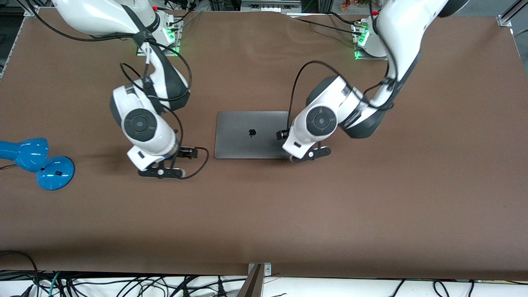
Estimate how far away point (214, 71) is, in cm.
122.7
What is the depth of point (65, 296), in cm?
93.7
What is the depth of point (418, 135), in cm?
112.4
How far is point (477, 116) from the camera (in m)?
1.156
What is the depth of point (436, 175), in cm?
107.2
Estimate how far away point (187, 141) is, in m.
1.114
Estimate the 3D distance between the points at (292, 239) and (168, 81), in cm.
69.8
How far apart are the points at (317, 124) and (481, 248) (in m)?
0.887
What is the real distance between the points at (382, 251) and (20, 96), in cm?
163.4
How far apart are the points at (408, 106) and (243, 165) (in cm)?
75.7
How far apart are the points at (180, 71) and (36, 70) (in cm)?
66.6
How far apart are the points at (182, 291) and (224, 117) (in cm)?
66.5
